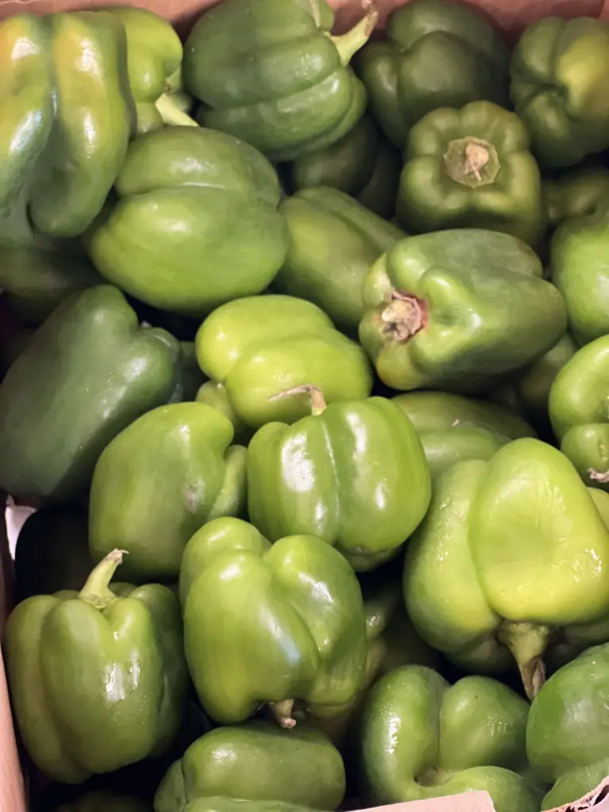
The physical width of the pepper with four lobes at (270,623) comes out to 8.5 cm.
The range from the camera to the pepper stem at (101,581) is 64.3 cm.
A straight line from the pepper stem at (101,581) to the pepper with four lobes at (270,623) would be 9.1 cm long.
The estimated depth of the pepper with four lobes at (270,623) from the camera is 60.0 cm.
